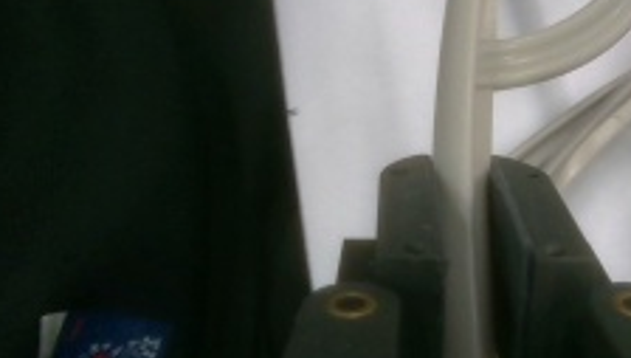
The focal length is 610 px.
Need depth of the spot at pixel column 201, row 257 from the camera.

29.5 cm

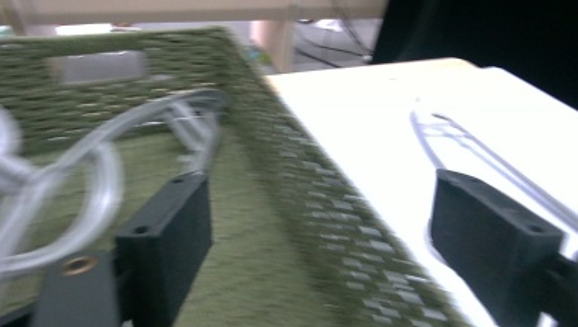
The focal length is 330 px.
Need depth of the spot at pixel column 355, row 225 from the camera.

20.1 cm

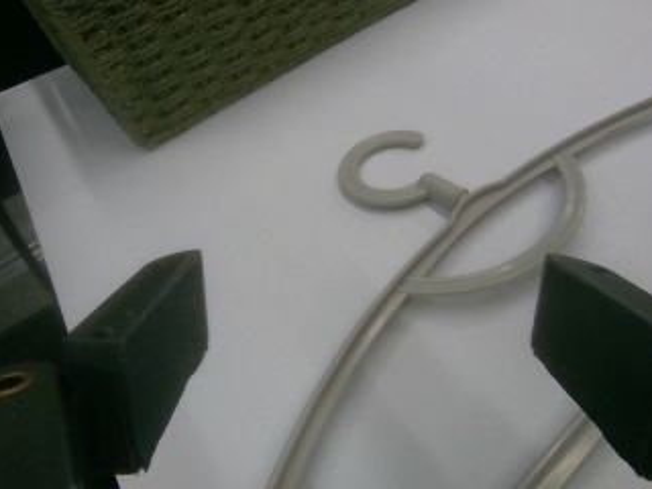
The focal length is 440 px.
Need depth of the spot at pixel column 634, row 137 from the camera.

24.2 cm

